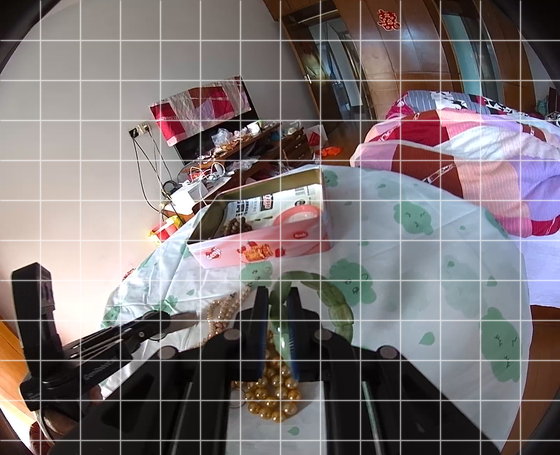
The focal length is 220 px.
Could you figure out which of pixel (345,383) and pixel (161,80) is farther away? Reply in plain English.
My answer is pixel (161,80).
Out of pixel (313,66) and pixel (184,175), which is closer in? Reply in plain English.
Pixel (184,175) is the nearer one.
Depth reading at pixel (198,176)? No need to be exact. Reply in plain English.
Depth: 143 centimeters.
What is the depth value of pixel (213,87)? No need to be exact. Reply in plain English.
I'd estimate 141 centimeters.
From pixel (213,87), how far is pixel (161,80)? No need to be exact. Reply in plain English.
46 centimeters
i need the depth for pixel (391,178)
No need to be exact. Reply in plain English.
It's about 30 centimeters away.
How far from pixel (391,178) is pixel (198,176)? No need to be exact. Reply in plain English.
roughly 139 centimeters
